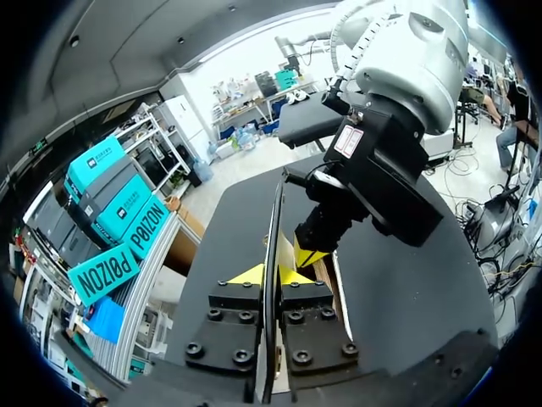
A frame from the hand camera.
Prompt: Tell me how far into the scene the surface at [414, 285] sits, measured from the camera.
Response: approx. 20.0cm

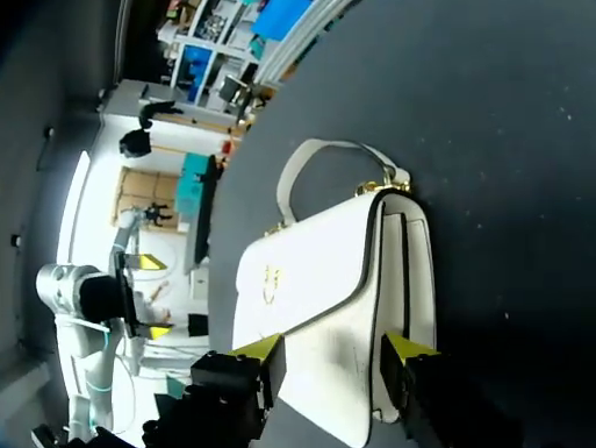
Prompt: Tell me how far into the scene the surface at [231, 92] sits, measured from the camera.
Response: approx. 193.9cm

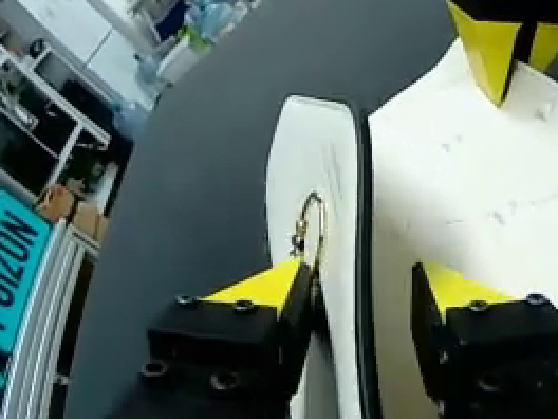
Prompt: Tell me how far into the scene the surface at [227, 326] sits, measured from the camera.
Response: approx. 8.9cm

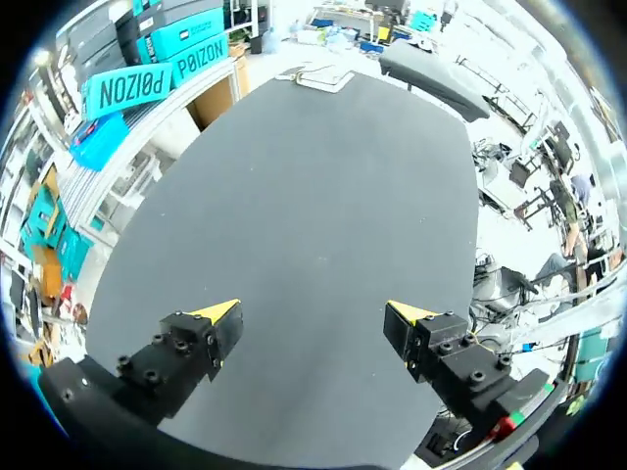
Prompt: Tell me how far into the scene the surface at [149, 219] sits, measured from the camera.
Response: approx. 32.0cm

